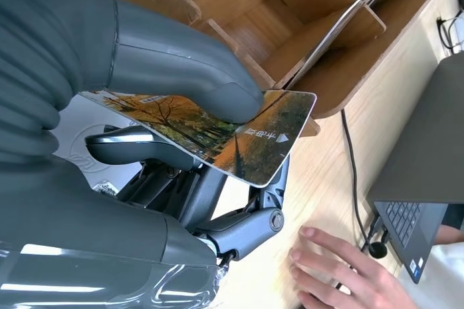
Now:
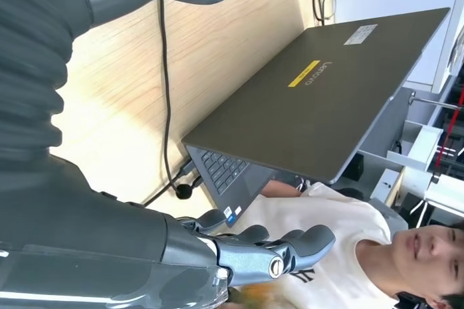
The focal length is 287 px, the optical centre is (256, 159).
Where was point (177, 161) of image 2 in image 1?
[365, 219]
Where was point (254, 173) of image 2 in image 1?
[426, 219]
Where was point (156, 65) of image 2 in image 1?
[339, 133]
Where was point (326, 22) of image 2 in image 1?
[461, 48]
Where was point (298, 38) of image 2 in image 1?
[438, 71]
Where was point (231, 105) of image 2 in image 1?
[404, 152]
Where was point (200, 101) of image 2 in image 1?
[373, 156]
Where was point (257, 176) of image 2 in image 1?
[429, 222]
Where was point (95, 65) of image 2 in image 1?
[303, 147]
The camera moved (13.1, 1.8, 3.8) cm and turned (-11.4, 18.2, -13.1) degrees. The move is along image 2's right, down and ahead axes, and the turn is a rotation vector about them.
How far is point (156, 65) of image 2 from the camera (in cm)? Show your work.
Match in image 1: (339, 133)
Lens distortion: small
With the camera's turn undone = (339, 133) rotated by (11.4, -18.2, 13.1) degrees = (257, 85)
Parallax in x = 257 - 156 = 101 px
Pixels from centre = 257 - 256 = 1 px
Depth = (focal length * move right - pixels from centre * move ahead) / parallax = (287 * 13.1 - 1 * 3.8) / 101 = (3759.7 - 3.8) / 101 = 3755.9 / 101 = 37.2 cm
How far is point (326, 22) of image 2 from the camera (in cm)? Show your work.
Match in image 1: (461, 48)
Lens distortion: small
With the camera's turn undone = (461, 48) rotated by (11.4, -18.2, 13.1) degrees = (379, 39)
Parallax in x = 379 - 326 = 53 px
Pixels from centre = 379 - 256 = 123 px
Depth = (focal length * move right - pixels from centre * move ahead) / parallax = (287 * 13.1 - 123 * 3.8) / 53 = (3759.7 - 467.4) / 53 = 3292.3 / 53 = 62.1 cm
